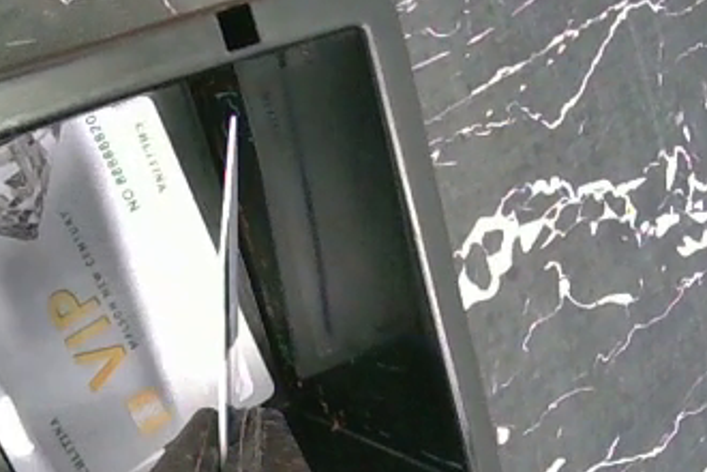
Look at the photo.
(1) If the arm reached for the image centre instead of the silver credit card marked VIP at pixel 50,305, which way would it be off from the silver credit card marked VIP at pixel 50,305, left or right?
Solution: Right.
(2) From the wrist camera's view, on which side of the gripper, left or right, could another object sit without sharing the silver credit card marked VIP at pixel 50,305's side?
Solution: Right.
